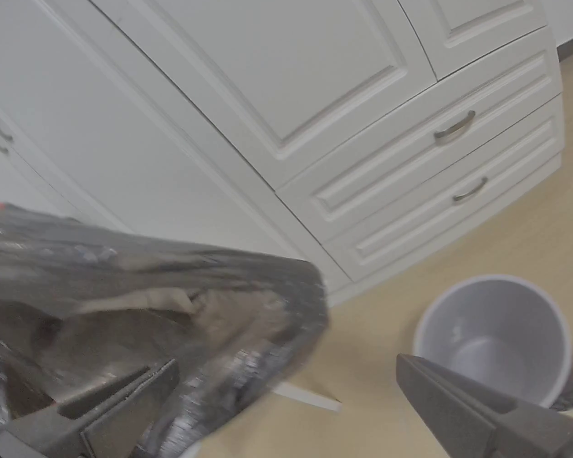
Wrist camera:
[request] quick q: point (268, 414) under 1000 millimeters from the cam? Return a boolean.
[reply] true
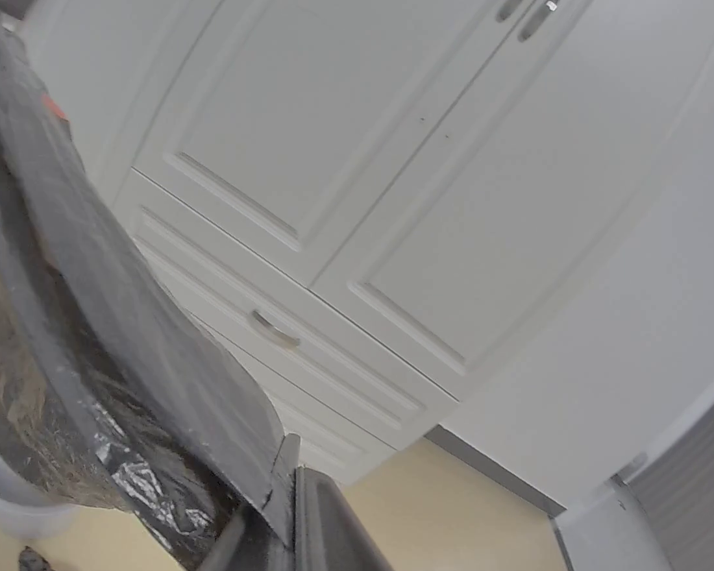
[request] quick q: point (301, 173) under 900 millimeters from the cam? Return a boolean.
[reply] true
